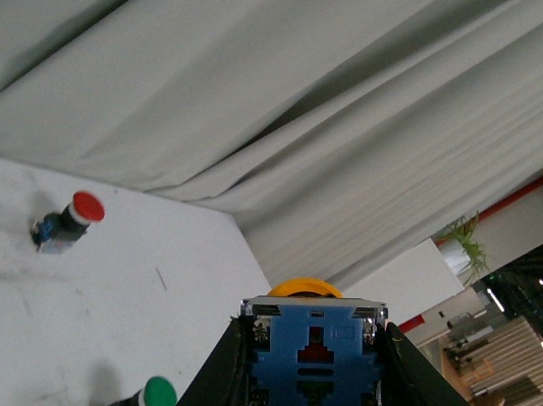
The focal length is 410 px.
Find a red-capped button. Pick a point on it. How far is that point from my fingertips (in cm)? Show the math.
Where the fingertips would meet: pixel (306, 321), depth: about 10.2 cm
Red-capped button: pixel (89, 207), depth: about 42.3 cm
Ahead = object depth - fingertip depth = 42.3 - 10.2 = 32.1 cm
Right of the fingertips: about -19.9 cm
Down from the fingertips: about -5.2 cm
Straight-line distance = sqrt(ahead^2 + right^2 + down^2) = sqrt(32.1^2 + (-19.9)^2 + (-5.2)^2) = 38.1 cm
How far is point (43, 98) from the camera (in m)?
0.38
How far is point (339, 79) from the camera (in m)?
0.61
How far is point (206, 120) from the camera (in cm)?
55.2
